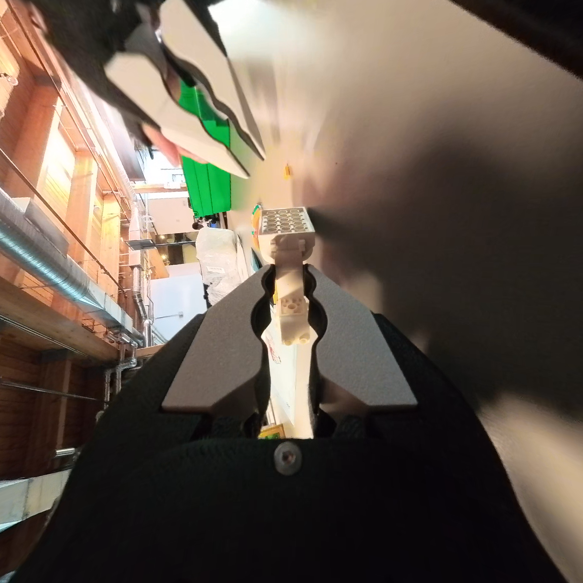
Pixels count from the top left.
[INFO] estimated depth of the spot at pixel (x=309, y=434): 26cm
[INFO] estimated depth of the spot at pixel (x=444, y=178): 7cm
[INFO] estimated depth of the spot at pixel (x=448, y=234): 7cm
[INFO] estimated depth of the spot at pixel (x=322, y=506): 4cm
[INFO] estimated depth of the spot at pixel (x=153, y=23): 16cm
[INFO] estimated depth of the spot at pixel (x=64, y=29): 14cm
